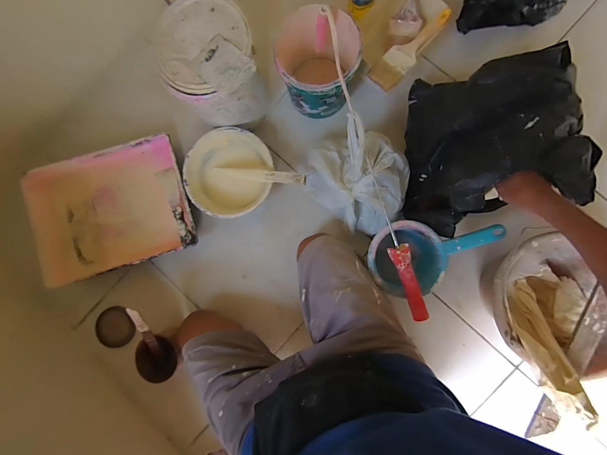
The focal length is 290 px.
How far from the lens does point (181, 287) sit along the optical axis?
711 millimetres

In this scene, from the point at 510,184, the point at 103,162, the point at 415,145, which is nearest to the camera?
the point at 510,184

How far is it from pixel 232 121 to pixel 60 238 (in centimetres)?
51.8

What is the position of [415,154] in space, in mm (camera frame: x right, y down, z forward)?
(238, -155, 614)

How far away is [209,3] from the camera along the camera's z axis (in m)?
0.52

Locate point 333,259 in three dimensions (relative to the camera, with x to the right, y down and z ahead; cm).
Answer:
(5.5, 6.0, 54.0)

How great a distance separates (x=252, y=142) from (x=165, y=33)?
0.819 feet

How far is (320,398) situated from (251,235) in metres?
0.43

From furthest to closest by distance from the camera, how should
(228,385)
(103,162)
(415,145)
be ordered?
(103,162)
(415,145)
(228,385)

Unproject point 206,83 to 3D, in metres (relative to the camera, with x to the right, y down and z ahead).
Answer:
(-0.172, -0.256, 0.514)

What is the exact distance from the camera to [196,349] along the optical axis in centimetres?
56.1

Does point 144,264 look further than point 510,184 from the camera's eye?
Yes

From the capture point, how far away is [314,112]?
0.67m

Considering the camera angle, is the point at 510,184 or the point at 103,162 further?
the point at 103,162

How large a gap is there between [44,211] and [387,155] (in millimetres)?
799

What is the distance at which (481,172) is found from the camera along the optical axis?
0.48m

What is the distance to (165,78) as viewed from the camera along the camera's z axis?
0.53m

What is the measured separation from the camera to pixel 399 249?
0.53 meters

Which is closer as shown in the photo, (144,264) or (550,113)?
(550,113)

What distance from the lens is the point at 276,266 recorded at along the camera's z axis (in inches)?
28.03

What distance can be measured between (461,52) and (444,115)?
0.28 metres

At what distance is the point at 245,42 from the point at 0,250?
2.867 ft

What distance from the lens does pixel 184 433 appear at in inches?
28.45
